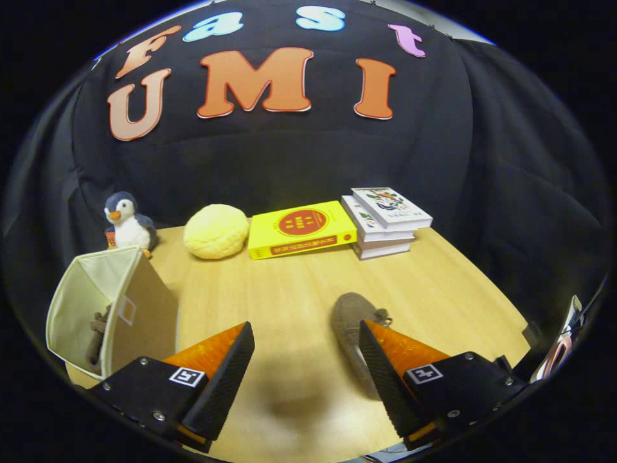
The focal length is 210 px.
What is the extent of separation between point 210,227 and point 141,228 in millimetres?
244

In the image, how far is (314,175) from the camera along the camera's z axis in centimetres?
72.3

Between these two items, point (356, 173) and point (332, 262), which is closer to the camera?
point (332, 262)

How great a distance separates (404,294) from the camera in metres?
0.398

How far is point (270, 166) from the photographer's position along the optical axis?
2.218 ft

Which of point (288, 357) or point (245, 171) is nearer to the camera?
point (288, 357)

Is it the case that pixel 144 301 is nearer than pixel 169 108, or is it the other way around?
pixel 144 301

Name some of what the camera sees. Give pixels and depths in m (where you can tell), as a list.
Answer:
- soft grey-brown shoe (353,321): 0.266 m
- yellow book (301,228): 0.528 m
- round yellow cushion (216,231): 0.444 m
- toy penguin (128,225): 0.420 m
- cream cloth storage box (108,308)
- light wooden table (288,302): 0.385 m

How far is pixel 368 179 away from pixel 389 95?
15.78 inches

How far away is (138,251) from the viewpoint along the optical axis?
10.04 inches

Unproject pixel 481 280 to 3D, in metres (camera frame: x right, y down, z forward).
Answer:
(0.468, 0.143, 0.411)

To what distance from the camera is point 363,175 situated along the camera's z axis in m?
0.754

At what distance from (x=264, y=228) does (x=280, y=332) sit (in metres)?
0.311

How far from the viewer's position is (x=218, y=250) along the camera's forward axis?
456mm

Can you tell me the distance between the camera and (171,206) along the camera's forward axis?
686 mm

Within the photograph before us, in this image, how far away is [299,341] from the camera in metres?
0.305

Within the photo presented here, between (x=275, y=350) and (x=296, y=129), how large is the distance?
0.685 m

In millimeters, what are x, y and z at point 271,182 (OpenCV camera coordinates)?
(-128, -197, 710)
